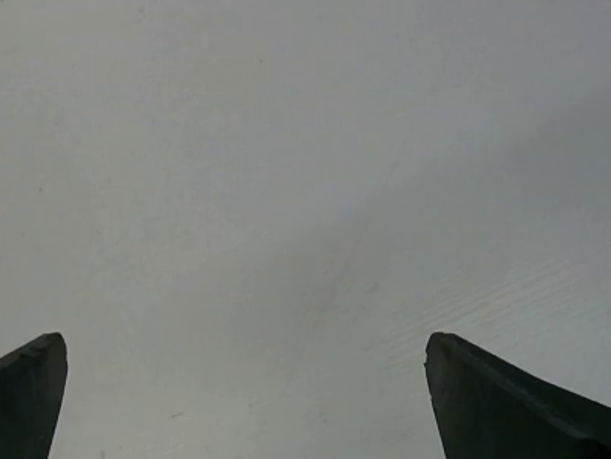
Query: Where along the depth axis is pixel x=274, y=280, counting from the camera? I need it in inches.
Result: 14.8 in.
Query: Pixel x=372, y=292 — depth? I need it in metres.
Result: 0.353 m.
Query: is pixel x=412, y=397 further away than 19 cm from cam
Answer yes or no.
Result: Yes.
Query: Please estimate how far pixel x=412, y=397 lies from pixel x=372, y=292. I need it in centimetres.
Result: 6.2 cm.
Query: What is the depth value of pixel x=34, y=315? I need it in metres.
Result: 0.425 m.
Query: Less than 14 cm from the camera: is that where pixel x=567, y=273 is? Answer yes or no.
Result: No.
